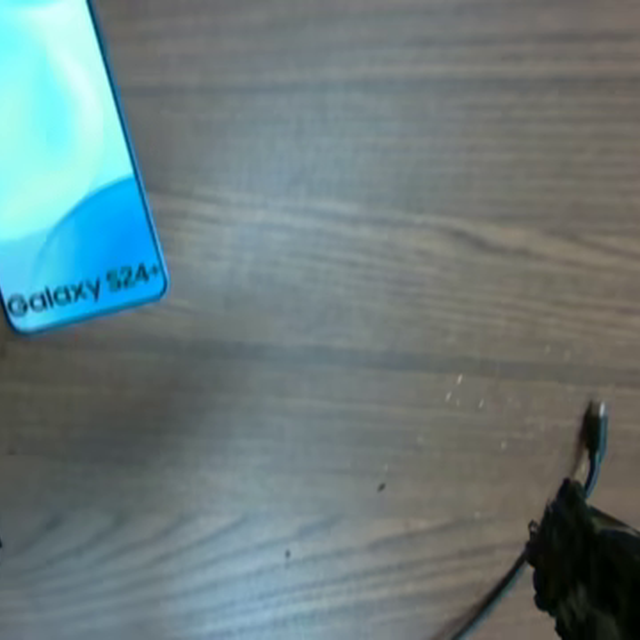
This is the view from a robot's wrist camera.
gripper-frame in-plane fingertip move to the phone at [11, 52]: left 4.4 inches and up 2.7 inches
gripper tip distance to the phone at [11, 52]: 9.3 inches
